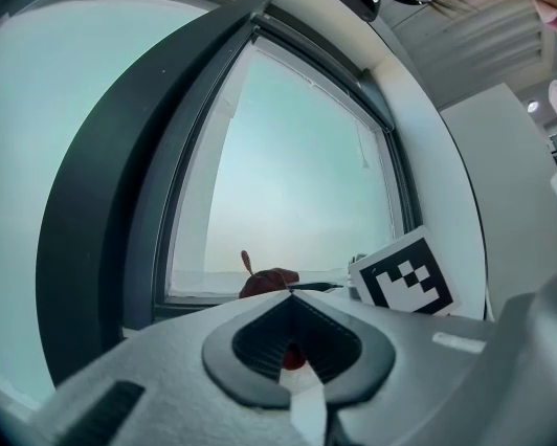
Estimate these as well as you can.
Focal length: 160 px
Query: What's the z-distance of point (x=427, y=143) from the camera?
Result: 557 mm
Query: What is the depth value of point (x=177, y=247)?
Result: 217 mm
Query: Where along the depth axis is point (x=306, y=245), counting from the camera?
Result: 339 mm
Query: What's the distance to point (x=347, y=145) from the camera position?
Result: 562 mm
Query: is point (x=372, y=186) further away than 450 mm from cam
Result: yes
